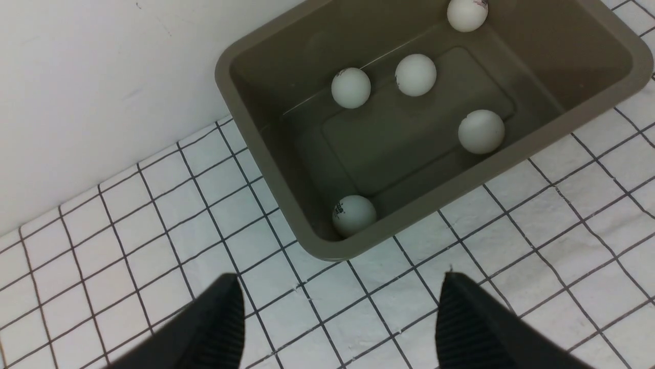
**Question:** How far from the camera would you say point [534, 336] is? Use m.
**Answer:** 0.08 m

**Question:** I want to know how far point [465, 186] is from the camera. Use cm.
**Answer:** 34 cm

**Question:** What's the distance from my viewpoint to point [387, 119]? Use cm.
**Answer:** 47 cm

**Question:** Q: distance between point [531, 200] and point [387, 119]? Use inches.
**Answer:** 6 in

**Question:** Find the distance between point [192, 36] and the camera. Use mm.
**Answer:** 401 mm

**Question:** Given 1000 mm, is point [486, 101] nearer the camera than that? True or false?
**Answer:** true

